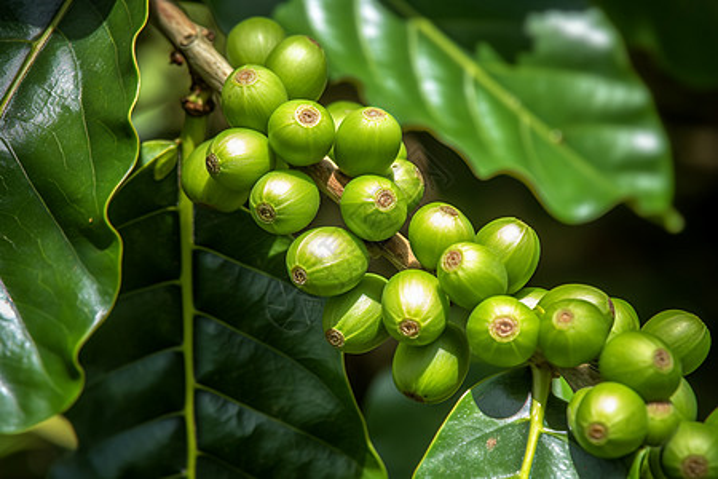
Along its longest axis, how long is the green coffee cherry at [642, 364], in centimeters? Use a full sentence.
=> The actual length of the green coffee cherry at [642, 364] is close to 1.4 cm.
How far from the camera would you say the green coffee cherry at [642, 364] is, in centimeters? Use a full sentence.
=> Seen from the camera, the green coffee cherry at [642, 364] lies at a depth of 20.3 cm.
